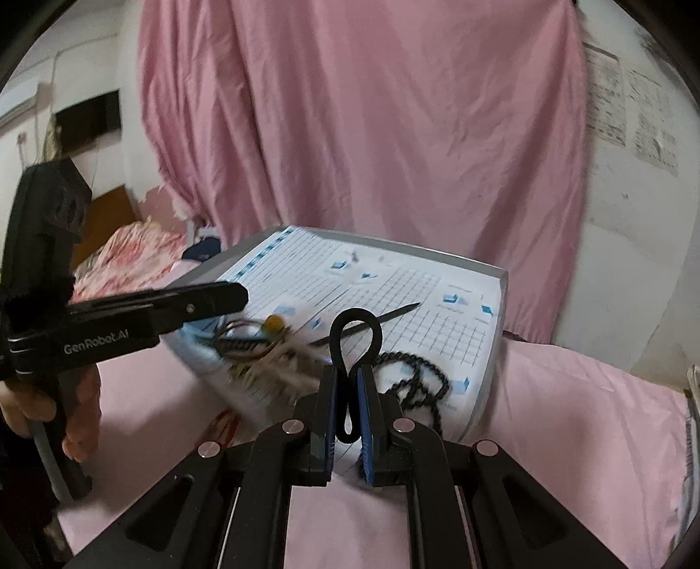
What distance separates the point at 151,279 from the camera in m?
1.031

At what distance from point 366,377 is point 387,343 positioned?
12.6 cm

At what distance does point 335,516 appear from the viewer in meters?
0.113

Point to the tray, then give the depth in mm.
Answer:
[491, 373], 153 mm

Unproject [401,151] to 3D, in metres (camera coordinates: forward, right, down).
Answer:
(0.647, 0.134, -0.351)

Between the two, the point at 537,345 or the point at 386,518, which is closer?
the point at 386,518

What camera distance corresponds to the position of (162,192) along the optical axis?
1.531 m

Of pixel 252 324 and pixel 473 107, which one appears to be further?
pixel 473 107

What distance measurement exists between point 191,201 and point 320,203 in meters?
0.662

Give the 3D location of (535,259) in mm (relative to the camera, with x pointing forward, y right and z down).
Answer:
(598, 491, -74)

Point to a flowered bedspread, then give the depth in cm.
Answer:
(125,258), 131.5 cm

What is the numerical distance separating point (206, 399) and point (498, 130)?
2.293ft

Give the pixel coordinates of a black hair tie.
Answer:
(356, 337)

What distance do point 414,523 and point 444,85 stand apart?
2.320 ft

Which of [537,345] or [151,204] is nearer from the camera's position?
[537,345]

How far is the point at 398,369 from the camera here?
0.201 m

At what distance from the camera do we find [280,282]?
1.060 ft

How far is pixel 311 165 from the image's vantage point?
2.580 feet

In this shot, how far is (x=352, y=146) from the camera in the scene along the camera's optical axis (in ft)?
2.370

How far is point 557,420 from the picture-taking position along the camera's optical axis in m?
0.137
